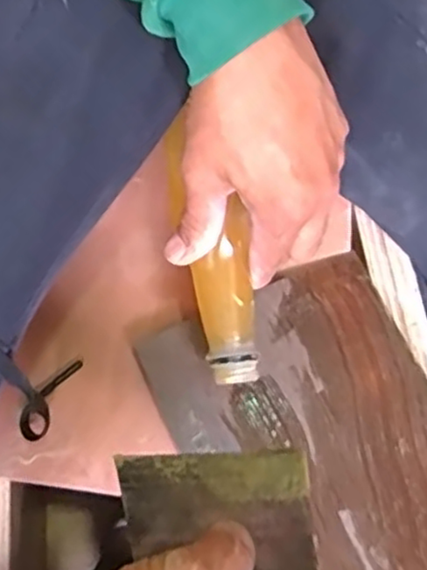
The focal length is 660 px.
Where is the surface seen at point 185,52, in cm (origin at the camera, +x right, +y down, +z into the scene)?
(-1.4, -11.8, 32.7)

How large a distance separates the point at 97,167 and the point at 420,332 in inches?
10.86

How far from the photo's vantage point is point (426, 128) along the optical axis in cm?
44.3

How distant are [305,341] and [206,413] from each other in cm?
8.3

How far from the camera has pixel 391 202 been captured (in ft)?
1.560

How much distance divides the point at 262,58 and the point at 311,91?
0.113ft

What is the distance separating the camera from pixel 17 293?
0.985 ft

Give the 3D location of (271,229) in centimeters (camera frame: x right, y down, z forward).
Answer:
(3.1, -3.0, 36.3)

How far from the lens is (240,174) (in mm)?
345

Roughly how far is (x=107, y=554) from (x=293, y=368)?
0.686 feet

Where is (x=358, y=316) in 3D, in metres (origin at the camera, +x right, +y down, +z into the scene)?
(0.098, 0.020, 0.469)

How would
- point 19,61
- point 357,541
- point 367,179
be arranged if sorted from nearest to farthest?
1. point 19,61
2. point 357,541
3. point 367,179

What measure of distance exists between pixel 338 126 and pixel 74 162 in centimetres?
14.4

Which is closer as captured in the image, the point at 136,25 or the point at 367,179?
the point at 136,25

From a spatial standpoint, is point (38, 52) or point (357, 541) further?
point (357, 541)

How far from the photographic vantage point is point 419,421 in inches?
17.82

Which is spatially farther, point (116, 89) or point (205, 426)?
point (205, 426)

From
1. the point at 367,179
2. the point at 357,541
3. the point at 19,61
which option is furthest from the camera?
the point at 367,179

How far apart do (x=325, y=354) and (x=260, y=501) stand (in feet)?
0.435

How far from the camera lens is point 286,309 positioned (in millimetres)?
460

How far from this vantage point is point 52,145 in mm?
323

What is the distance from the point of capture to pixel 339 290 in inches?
18.61

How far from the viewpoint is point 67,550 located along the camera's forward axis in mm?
569
